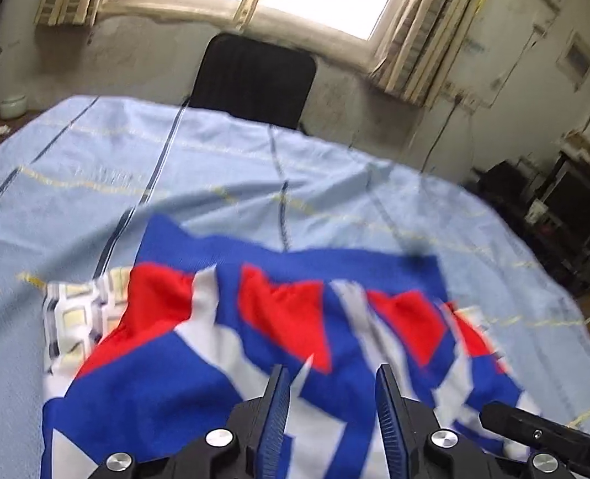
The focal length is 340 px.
How far into the scene is the black chair, counting from the camera? Roughly is fine. If it isn't there, say none.
Answer: 117 cm
How far is the surface at column 404, row 126 from where the picture was taken? Roughly is fine.
Answer: 139 cm
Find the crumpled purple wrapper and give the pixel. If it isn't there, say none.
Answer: none
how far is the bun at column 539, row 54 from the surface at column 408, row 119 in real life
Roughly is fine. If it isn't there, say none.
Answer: none
